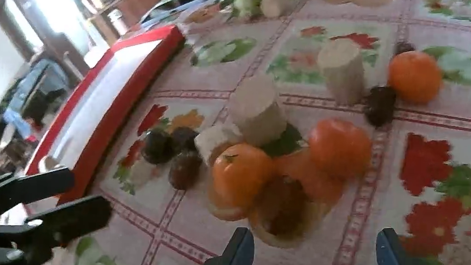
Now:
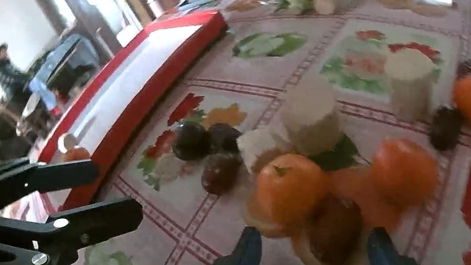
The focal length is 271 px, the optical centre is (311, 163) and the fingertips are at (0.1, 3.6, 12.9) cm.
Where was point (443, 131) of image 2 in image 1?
[377, 108]
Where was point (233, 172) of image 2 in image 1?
[196, 169]
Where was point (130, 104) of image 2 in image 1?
[102, 122]
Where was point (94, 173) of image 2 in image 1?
[71, 182]
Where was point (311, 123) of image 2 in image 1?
[254, 116]
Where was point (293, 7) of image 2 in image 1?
[242, 14]
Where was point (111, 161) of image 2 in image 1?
[89, 175]
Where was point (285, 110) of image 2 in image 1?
[233, 108]
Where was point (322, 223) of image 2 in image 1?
[270, 202]
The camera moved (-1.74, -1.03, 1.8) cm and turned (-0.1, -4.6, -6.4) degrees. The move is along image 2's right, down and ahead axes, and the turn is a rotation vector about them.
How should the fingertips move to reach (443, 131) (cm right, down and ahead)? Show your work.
Match in image 1: (377, 108)
Lens distortion: too large to triangulate
Estimated depth: about 13.5 cm
Right of the camera: about 7.2 cm
Down from the camera: about -1.8 cm
Offset = (right, down, depth) - fingertips = (7.2, -1.8, 13.5) - (0.1, 3.6, 12.9) = (7.1, -5.4, 0.6) cm
Would closing now pinch that exact spot? no
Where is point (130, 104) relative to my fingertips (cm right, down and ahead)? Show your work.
Match in image 1: (102, 122)
Lens distortion: too large to triangulate
Estimated depth: about 20.6 cm
Right of the camera: about -16.7 cm
Down from the camera: about -5.4 cm
Offset = (right, down, depth) - fingertips = (-16.7, -5.4, 20.6) - (0.1, 3.6, 12.9) = (-16.8, -9.0, 7.7) cm
Would closing now pinch that exact spot? no
